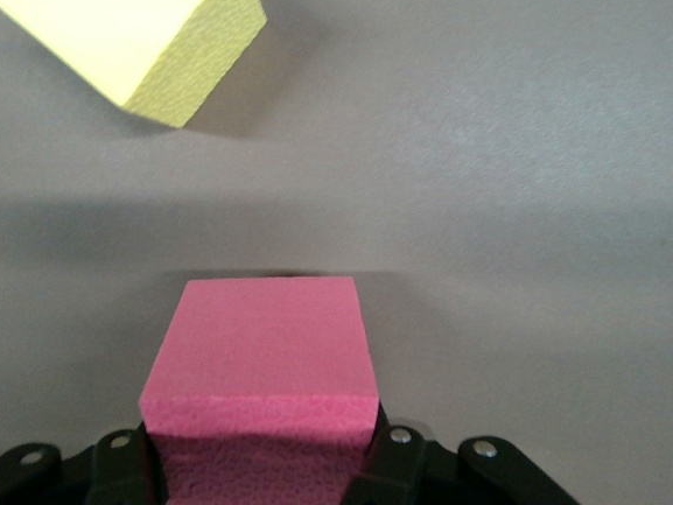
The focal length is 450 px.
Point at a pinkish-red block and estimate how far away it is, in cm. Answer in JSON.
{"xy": [259, 399], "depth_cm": 10.6}
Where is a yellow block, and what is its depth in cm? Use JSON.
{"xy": [151, 21], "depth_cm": 13.5}
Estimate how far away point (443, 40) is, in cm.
18.5
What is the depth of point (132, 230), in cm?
20.3
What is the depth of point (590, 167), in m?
0.186
